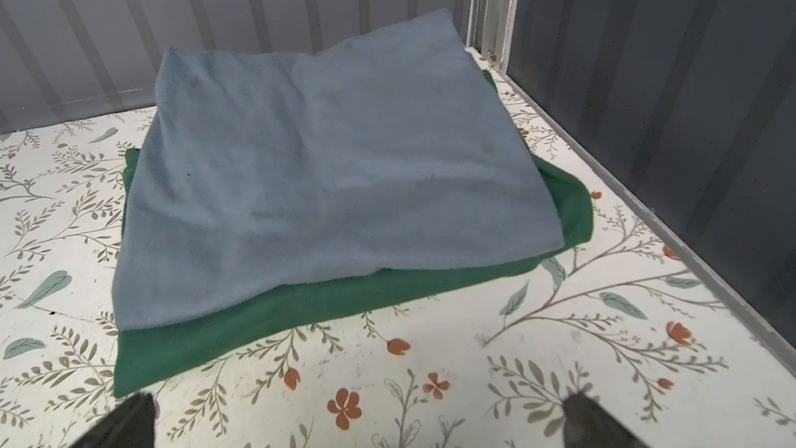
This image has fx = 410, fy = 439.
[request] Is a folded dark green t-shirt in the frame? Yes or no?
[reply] Yes.
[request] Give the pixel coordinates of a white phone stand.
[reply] I can't answer that: there isn't a white phone stand in the photo.
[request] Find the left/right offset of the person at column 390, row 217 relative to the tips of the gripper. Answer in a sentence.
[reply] No person in view, so I can't say.
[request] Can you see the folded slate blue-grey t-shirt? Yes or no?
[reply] Yes.
